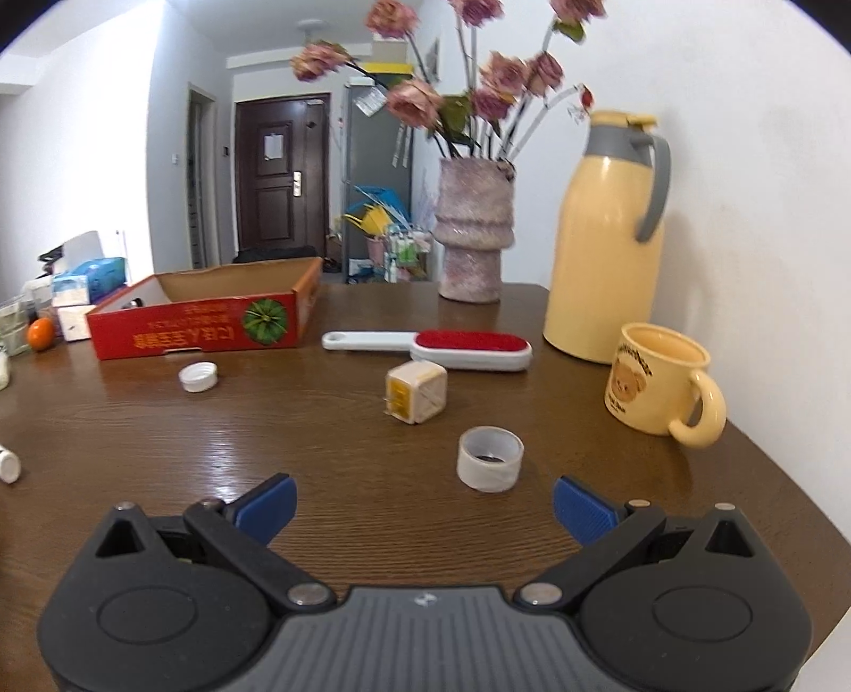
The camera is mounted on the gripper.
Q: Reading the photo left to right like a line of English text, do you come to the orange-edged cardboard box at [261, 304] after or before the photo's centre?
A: before
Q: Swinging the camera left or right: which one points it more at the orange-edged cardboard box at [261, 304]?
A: left
